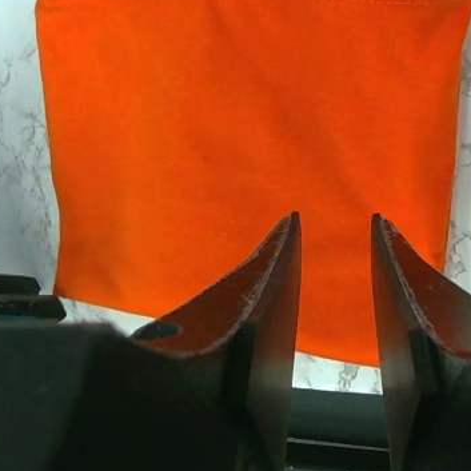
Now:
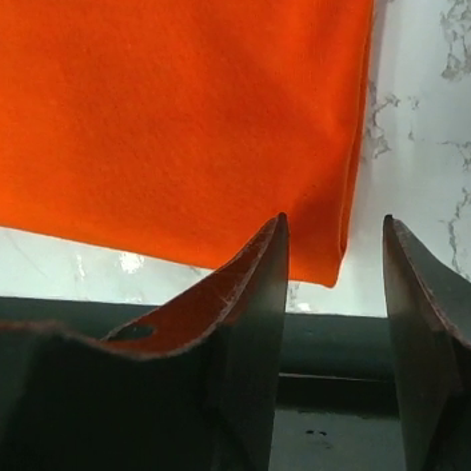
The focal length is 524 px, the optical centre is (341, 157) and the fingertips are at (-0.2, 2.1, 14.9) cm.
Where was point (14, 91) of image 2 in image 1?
[197, 226]
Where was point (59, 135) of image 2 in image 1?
[225, 256]
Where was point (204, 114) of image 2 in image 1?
[331, 243]
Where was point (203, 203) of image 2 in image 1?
[328, 308]
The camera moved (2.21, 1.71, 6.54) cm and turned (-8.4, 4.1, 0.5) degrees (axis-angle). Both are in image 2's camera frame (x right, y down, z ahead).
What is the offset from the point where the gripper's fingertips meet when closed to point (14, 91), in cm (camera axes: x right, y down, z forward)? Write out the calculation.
Same point in image 1: (197, 226)
Lens distortion: small
Without the rotation = (197, 226) rotated by (8.4, -4.1, -0.5) degrees = (157, 151)
Disparity in x = 157 − 14 = 143 px
Pixels from centre = 157 − 341 = -184 px
Depth = (focal length × move right − pixels from centre × move ahead) ÷ disparity = (524 × 2.21 − (-184) × 6.54) ÷ 143 = (1158.04 − (-1203.36)) ÷ 143 = 2361.4 ÷ 143 = 16.5 cm
Right of the camera ≈ -10.5 cm
Down from the camera ≈ -2.1 cm
From the fingertips = (right, down, depth) − fingertips = (-10.5, -2.1, 16.5) − (-0.2, 2.1, 14.9) = (-10.3, -4.2, 1.6) cm
If I closed now, would that point be between the fingertips? no
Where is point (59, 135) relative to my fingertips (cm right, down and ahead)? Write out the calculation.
Same point in image 1: (225, 256)
Lens distortion: small
Without the rotation = (225, 256) rotated by (8.4, -4.1, -0.5) degrees = (188, 180)
Disparity in x = 188 − 59 = 129 px
Pixels from centre = 188 − 341 = -153 px
Depth = (focal length × move right − pixels from centre × move ahead) ÷ disparity = (524 × 2.21 − (-153) × 6.54) ÷ 129 = (1158.04 − (-1000.62)) ÷ 129 = 2158.66 ÷ 129 = 16.7 cm
Right of the camera = (x − centre x) × depth ÷ focal length = (59 − 341) × 16.7 ÷ 524 = -9.0 cm
Down from the camera = (y − centre y) × depth ÷ focal length = (135 − 157) × 16.7 ÷ 524 = -0.7 cm
From the fingertips = (right, down, depth) − fingertips = (-9.0, -0.7, 16.7) − (-0.2, 2.1, 14.9) = (-8.8, -2.8, 1.8) cm
If I closed now, would that point be between the fingertips? no
